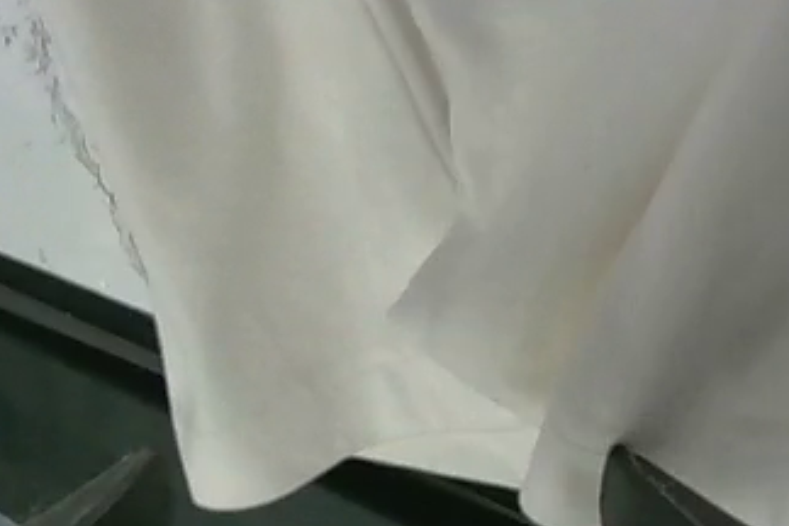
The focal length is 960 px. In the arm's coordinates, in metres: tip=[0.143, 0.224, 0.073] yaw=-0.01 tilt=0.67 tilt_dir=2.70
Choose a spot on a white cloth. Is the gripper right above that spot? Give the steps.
White cloth: at (551, 108)
Where the gripper would land: (518, 348)
Offset right in the picture ≈ -0.005 m (as if seen from straight overhead; perspective puts the point's pixel right of the landing spot)
Offset up in the picture ≈ 0.041 m
Picture right, in the arm's axes = (cos(yaw), sin(yaw)) = (cos(-0.01), sin(-0.01)) = (1.000, -0.010)
Picture up, in the arm's axes = (-sin(yaw), cos(yaw)) = (0.010, 1.000)
Move = offset right * picture right + offset up * picture up = -0.005 * (1.000, -0.010) + 0.041 * (0.010, 1.000) = (-0.005, 0.041) m
Goal = tip + move = (0.143, 0.224) + (-0.005, 0.041) = (0.138, 0.265) m
Distance to move = sqrt((-0.005)^2 + 0.041^2) = 0.041 m
Lined up (within 0.02 m)? 0.041 >= 0.02, so no
